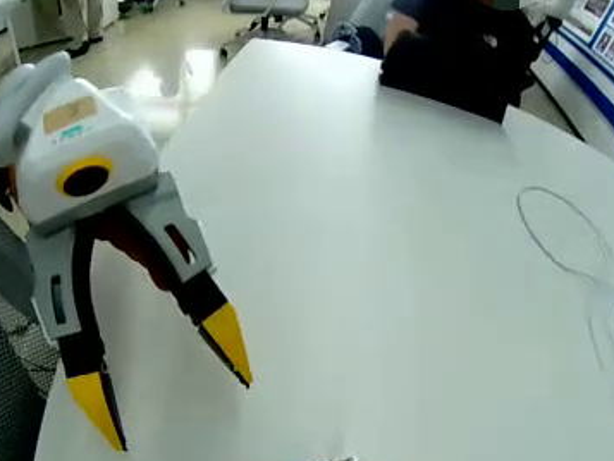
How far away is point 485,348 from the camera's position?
27.7 centimetres

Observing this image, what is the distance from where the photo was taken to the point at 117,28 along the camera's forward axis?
2.667 m

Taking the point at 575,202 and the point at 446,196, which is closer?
the point at 446,196

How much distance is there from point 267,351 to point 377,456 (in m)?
0.110

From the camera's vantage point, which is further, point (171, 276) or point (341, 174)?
point (341, 174)

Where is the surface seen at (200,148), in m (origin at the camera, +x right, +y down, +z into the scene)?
(-0.120, -0.095, 0.392)

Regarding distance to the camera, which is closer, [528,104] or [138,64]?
[138,64]

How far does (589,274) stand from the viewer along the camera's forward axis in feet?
1.192

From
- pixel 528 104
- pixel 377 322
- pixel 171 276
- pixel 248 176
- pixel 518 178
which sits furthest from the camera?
pixel 528 104

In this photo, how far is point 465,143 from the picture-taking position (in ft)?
1.603

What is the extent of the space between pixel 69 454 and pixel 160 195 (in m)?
0.192

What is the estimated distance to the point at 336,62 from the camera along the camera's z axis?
0.596 m

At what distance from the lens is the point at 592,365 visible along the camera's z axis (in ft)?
0.910

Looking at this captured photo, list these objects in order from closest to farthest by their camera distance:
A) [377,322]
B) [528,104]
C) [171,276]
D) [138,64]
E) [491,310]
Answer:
[171,276], [377,322], [491,310], [138,64], [528,104]

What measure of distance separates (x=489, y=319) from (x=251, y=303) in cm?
21.4

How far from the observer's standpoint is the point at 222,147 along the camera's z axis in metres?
0.398

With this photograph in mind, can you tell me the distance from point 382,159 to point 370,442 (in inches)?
12.38

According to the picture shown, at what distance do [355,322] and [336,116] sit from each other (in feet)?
0.979

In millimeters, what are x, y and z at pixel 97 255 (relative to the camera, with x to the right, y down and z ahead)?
(-189, 14, 287)

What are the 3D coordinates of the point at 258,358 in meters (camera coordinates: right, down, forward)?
(-0.036, 0.091, 0.249)

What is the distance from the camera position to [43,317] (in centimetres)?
15.4

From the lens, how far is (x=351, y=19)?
1679mm

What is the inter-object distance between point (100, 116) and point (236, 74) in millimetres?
431
